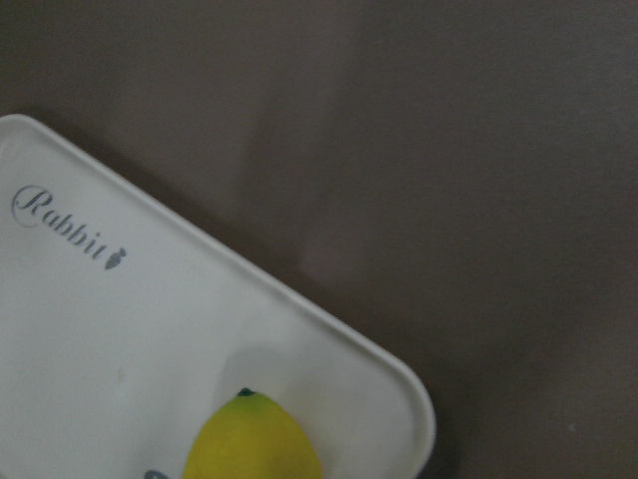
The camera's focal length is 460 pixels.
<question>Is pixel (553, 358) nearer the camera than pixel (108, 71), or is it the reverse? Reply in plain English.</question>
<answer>Looks like pixel (553, 358).</answer>
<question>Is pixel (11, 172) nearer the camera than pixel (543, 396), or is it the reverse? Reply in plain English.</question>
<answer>Looks like pixel (543, 396).</answer>
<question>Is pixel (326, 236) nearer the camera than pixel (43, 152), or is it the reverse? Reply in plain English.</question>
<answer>Looks like pixel (326, 236).</answer>
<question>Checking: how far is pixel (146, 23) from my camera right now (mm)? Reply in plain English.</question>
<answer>Pixel (146, 23) sits about 253 mm away.</answer>
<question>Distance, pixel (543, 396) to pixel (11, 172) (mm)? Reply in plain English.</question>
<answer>319 mm or so.</answer>
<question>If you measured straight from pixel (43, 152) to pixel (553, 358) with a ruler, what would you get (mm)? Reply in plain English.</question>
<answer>They're about 297 mm apart.</answer>
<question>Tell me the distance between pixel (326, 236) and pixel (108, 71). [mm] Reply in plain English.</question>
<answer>158 mm</answer>
